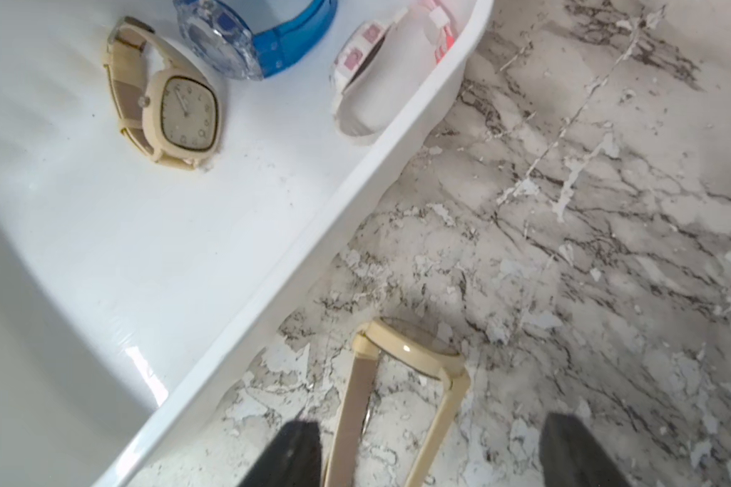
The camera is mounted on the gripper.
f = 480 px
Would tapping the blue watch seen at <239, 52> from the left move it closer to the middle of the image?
yes
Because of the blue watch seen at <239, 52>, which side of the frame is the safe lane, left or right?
right
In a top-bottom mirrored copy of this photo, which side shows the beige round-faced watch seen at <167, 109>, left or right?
left
